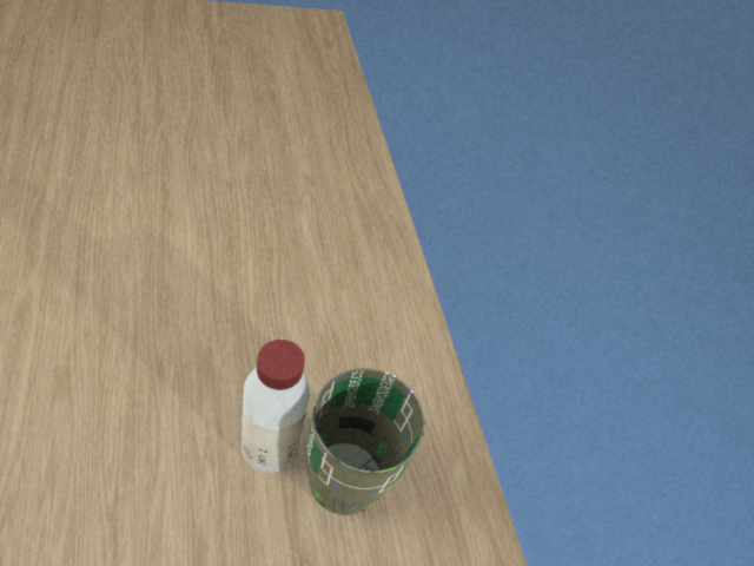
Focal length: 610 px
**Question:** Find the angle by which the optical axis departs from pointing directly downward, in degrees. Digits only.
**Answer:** 40

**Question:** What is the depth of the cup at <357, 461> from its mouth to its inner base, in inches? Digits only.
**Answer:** 4

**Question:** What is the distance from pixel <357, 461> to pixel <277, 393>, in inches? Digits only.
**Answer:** 5

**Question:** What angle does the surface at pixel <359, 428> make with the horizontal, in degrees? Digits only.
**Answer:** 83

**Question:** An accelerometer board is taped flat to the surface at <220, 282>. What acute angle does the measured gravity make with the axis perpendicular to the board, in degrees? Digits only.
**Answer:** 0

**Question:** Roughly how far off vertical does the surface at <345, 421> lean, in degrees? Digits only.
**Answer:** 6

